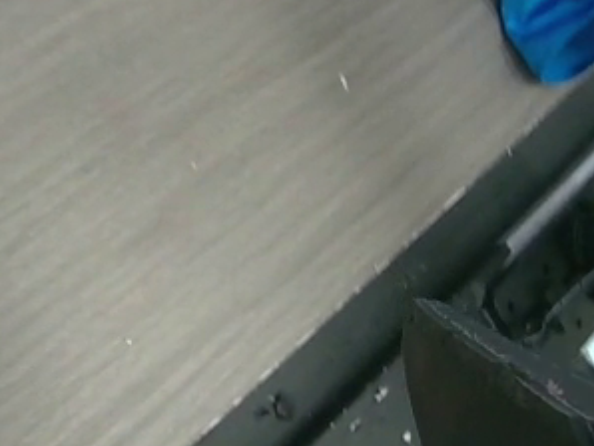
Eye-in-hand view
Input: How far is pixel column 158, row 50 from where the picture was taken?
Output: Roughly 0.388 m from the viewpoint.
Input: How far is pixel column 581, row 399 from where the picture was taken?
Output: Roughly 0.095 m from the viewpoint.
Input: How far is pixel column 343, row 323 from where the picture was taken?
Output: Roughly 0.428 m from the viewpoint.
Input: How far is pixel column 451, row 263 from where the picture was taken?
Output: Roughly 0.480 m from the viewpoint.
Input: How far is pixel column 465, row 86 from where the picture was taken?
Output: Roughly 0.503 m from the viewpoint.
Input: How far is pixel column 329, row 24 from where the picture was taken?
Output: Roughly 0.452 m from the viewpoint.
